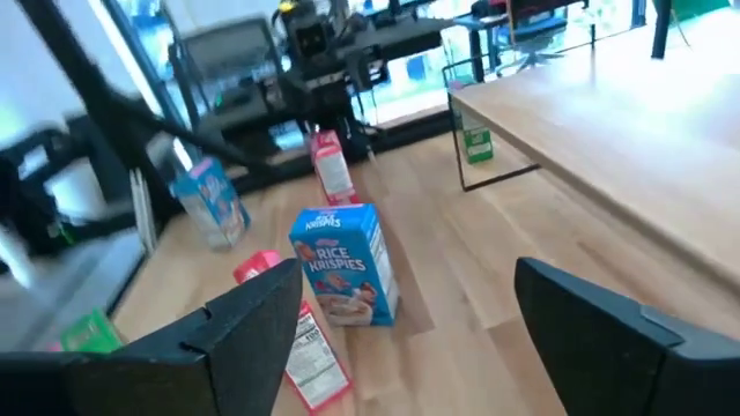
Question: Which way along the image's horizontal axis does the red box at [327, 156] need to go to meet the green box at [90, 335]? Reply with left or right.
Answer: left

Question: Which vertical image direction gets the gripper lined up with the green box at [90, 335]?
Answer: down

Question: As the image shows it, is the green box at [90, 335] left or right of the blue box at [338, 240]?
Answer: left

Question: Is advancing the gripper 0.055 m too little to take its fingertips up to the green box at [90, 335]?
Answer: yep

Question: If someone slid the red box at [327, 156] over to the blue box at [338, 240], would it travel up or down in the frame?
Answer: down

